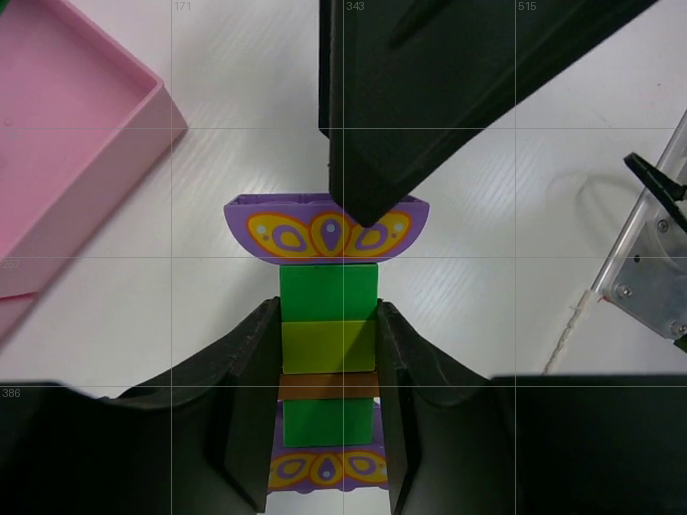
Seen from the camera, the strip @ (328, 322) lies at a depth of 5 in.
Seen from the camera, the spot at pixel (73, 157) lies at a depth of 11 in.
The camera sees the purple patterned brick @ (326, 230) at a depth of 5 in.
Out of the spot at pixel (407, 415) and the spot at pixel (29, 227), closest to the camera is the spot at pixel (407, 415).
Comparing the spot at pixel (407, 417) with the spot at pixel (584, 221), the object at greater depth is the spot at pixel (584, 221).
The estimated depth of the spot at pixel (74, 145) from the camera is 11 in.
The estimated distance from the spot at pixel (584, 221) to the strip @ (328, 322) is 11 in.
